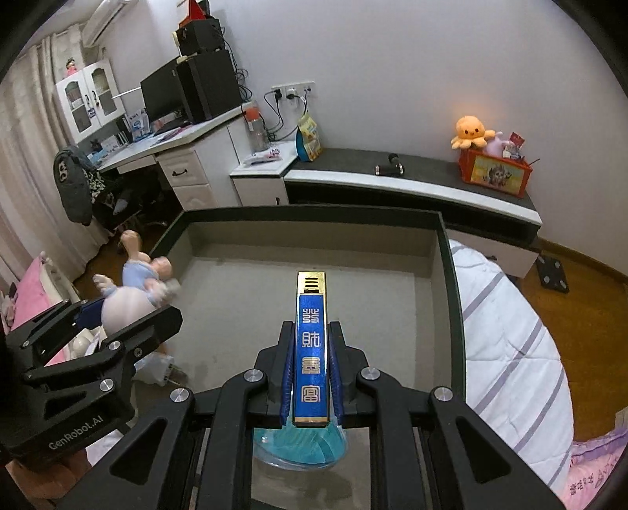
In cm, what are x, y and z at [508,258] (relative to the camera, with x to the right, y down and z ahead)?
(90.0, -4.7, 81.2)

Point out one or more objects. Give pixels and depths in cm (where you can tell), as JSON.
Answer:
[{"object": "striped bedspread", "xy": [506, 345], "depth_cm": 14.7}, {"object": "teal glass dish", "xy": [300, 443]}, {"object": "grey box", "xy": [448, 275], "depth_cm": 15.5}]

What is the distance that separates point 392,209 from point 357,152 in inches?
42.51

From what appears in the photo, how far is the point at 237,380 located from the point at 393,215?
0.186 meters

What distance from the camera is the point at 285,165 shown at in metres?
1.055

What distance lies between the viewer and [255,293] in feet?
0.755

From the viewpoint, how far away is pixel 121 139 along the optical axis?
1.554 metres

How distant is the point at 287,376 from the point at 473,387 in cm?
15.4

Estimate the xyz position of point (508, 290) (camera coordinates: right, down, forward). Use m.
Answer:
(0.200, 0.021, 0.180)

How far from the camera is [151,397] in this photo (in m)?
0.164

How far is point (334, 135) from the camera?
114.7 cm

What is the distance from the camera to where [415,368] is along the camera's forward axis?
0.158 m

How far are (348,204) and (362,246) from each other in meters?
0.841

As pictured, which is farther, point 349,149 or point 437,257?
point 349,149

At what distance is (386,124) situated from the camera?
99.5cm

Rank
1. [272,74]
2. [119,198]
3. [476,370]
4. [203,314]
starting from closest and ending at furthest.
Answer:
[476,370] → [203,314] → [272,74] → [119,198]

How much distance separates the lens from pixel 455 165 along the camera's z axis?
0.952 metres

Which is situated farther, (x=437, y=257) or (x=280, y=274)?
(x=280, y=274)
